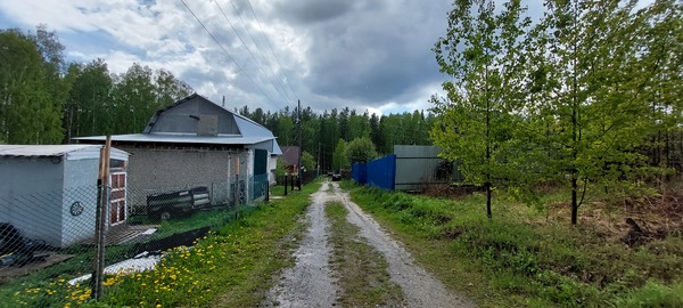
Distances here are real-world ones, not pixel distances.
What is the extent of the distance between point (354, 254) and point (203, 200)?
319 inches

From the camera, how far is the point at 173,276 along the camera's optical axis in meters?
4.60

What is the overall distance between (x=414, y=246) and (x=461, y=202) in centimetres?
541

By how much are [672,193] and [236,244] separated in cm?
1124

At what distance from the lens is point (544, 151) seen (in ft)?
23.1

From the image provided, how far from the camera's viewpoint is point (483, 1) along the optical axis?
7918 mm

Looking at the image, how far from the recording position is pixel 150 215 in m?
11.8

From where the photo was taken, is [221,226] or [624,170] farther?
[221,226]

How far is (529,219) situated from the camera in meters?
8.27

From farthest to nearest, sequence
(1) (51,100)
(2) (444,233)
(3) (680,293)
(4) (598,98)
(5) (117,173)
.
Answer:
1. (1) (51,100)
2. (5) (117,173)
3. (2) (444,233)
4. (4) (598,98)
5. (3) (680,293)

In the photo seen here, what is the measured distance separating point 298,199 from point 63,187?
39.9ft

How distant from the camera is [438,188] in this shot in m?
15.6

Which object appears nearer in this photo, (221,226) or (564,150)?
(564,150)

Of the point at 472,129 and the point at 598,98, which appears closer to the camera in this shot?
the point at 598,98

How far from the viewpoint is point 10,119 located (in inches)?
1118

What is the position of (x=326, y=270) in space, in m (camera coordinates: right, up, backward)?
(-0.25, -1.92, -5.58)

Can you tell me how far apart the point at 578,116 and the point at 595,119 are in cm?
27

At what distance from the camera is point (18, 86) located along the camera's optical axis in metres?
28.3

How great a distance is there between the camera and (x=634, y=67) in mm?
5398

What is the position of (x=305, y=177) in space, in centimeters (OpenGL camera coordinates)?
(-466, -303, -4409)

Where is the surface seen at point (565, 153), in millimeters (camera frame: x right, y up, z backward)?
(4424, 11, -6715)

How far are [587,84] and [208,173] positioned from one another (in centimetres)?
1323

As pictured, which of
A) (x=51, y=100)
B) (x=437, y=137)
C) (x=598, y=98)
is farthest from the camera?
(x=51, y=100)
